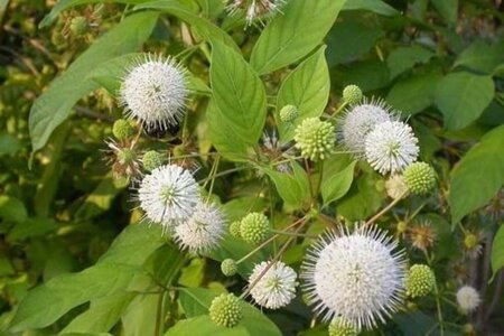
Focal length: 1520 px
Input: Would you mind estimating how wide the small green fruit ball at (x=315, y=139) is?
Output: roughly 1.2 cm
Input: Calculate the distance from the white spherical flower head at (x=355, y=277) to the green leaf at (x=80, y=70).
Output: Approximately 15.3 cm.
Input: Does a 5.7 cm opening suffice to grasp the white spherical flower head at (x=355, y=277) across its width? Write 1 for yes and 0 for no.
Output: 1
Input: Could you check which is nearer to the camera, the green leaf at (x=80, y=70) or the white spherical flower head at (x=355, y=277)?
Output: The white spherical flower head, it seems.
